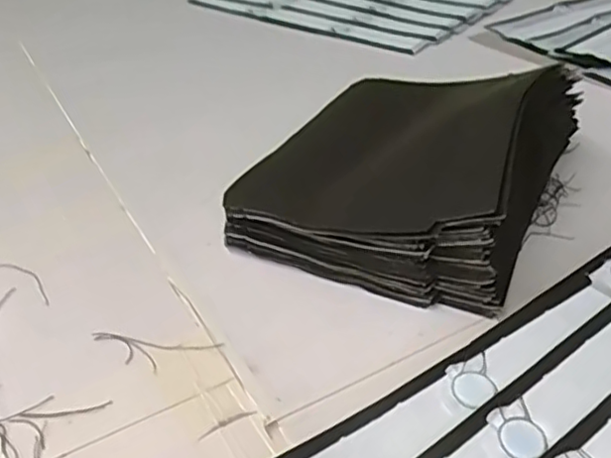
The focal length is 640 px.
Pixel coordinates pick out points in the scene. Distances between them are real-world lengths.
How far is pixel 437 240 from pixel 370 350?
0.262 ft

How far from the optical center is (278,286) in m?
0.433

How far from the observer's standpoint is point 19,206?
0.499m

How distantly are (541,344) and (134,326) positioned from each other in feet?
0.797

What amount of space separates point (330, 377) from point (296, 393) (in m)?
0.022

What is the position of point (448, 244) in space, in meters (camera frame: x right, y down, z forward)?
(0.089, 0.010, 0.398)

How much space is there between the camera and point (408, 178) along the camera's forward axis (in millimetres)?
449

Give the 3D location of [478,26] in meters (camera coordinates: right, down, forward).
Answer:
(0.211, -0.247, 0.784)

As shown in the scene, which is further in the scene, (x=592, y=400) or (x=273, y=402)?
(x=273, y=402)

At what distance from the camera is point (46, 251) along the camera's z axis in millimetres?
465

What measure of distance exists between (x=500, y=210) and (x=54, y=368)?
10.94 inches

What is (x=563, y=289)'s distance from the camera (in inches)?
15.01

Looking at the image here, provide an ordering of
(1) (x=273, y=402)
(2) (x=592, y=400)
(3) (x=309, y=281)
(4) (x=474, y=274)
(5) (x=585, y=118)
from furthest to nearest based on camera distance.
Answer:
1. (5) (x=585, y=118)
2. (3) (x=309, y=281)
3. (4) (x=474, y=274)
4. (1) (x=273, y=402)
5. (2) (x=592, y=400)

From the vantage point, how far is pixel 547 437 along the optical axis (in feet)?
0.983

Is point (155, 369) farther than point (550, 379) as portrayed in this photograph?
Yes

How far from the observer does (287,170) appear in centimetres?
49.5

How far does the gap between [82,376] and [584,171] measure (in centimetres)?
40.2

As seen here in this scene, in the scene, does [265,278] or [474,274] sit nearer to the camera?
[474,274]

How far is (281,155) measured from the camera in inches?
20.38

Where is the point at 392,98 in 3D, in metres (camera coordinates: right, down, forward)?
(0.075, -0.112, 0.553)

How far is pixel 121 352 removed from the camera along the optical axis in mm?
389

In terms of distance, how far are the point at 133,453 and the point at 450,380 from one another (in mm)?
168

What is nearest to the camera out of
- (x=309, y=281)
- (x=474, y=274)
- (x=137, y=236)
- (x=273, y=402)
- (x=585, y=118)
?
(x=273, y=402)
